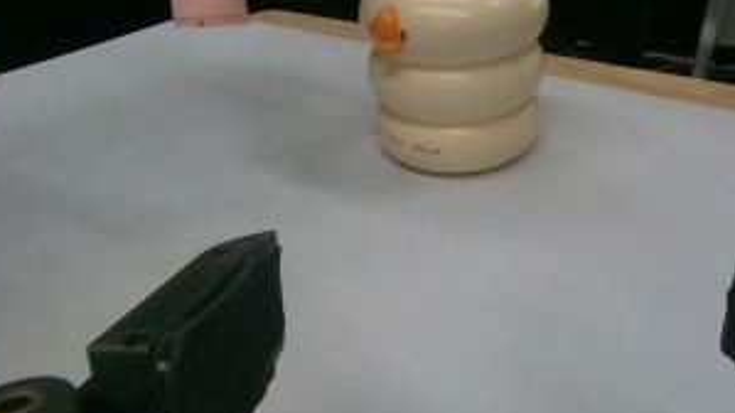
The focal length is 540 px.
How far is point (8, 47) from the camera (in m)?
0.645
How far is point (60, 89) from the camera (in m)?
0.457
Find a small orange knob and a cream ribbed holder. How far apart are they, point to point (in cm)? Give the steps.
Small orange knob: pixel (389, 35), depth ≈ 26.3 cm
Cream ribbed holder: pixel (451, 13), depth ≈ 25.6 cm
Gap in the image plane ≈ 3.1 cm
Depth gap = 26.3 - 25.6 = 0.7 cm
Straight-line distance = √(gap in the image plane² + depth gap²) = √(3.1² + 0.7²) = 3.2 cm
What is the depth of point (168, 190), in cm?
31.5
